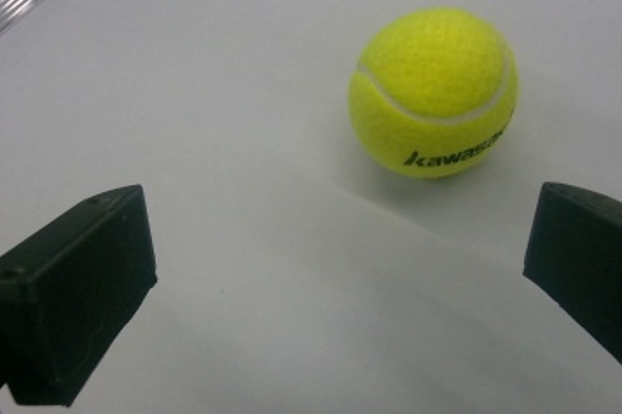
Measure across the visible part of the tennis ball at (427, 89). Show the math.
Actual size ≈ 6.0 cm
Endpoints: (360, 56), (504, 128)
Size in the image = √((504 - 360)² + (128 - 56)²) = 161 px
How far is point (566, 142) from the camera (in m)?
0.170
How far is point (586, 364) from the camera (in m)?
0.132
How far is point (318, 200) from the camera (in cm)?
18.4
